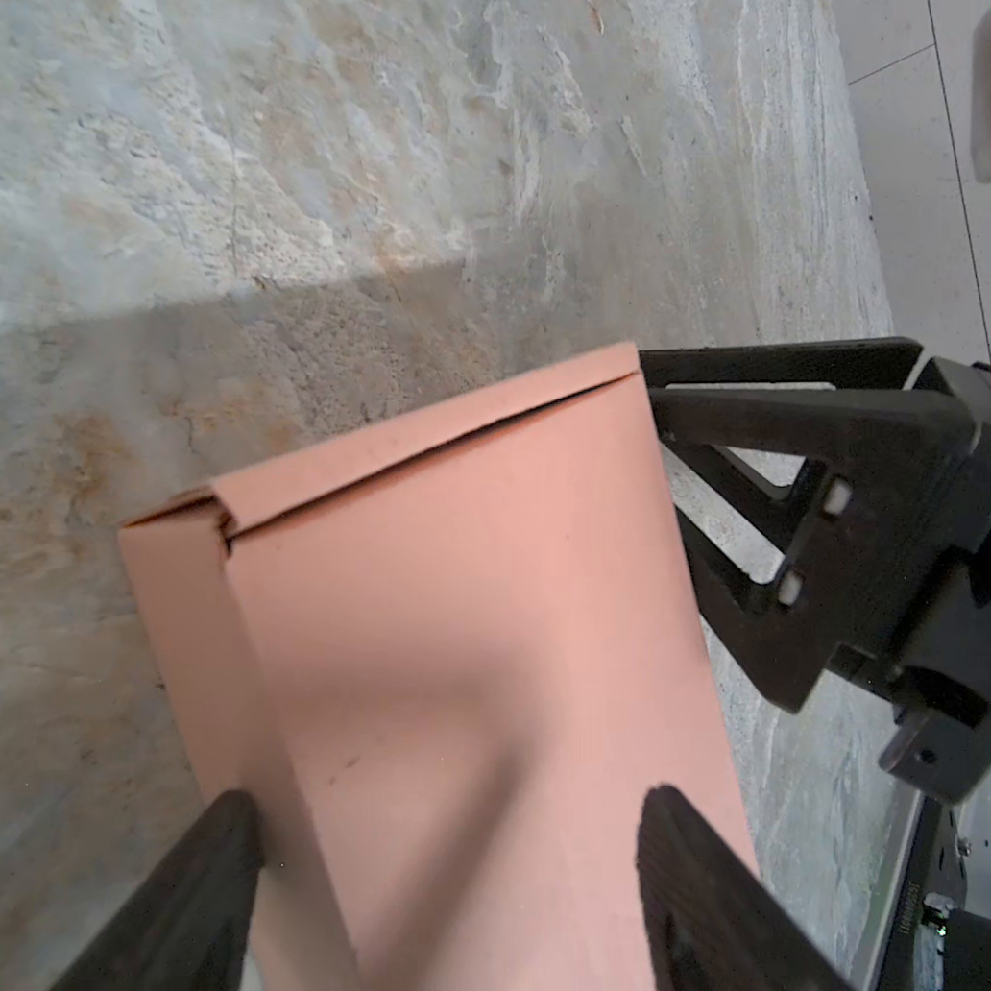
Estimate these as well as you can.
Prompt: In the hand cam, gripper up or down to aim squarely at the box at x=455, y=636?
Response: up

Prompt: how far sideways is the box at x=455, y=636 from the tool tip
[centimeters]
Response: 0.2 cm right

Prompt: What's the approach-axis offset to the box at x=455, y=636 from the fingertips? [centimeters]
Response: 1.5 cm

